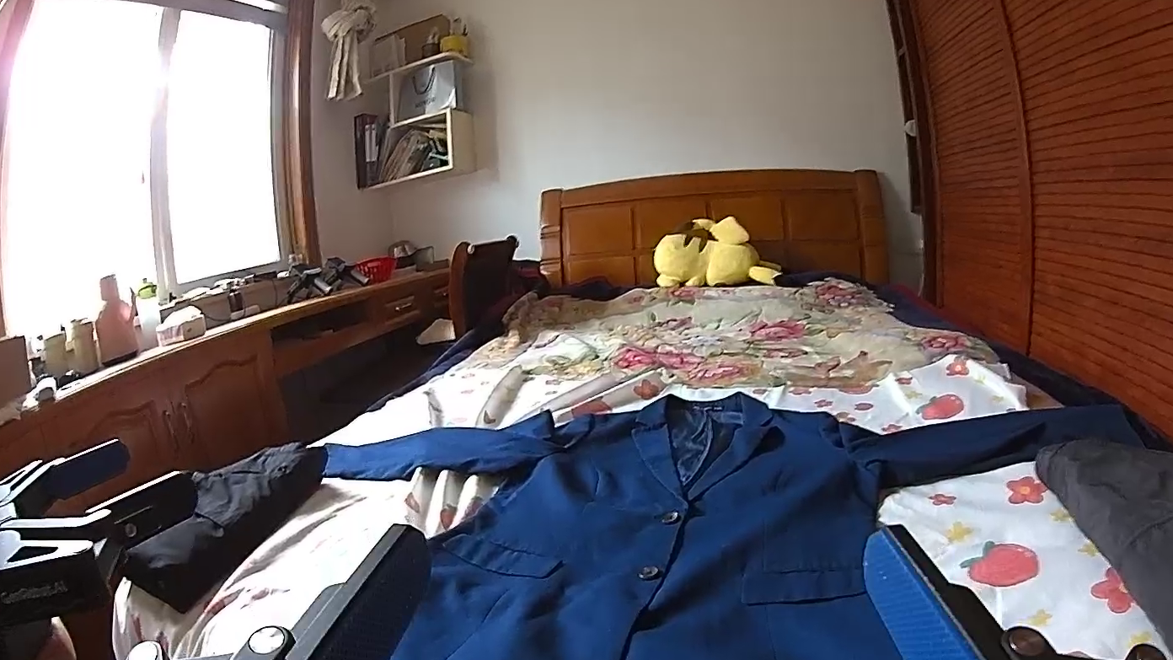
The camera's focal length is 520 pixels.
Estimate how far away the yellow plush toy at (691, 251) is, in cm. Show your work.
Physical size ≈ 37.7 cm
Edges: (653, 253), (755, 249)
Size in the image = √((755 - 653)² + (253 - 249)²) = 102 px
Depth = focal length · physical size / size in the image = 520 · 37.7 / 102 = 192.2 cm
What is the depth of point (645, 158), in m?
2.052
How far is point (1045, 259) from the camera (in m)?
0.877
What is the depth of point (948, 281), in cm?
153.2
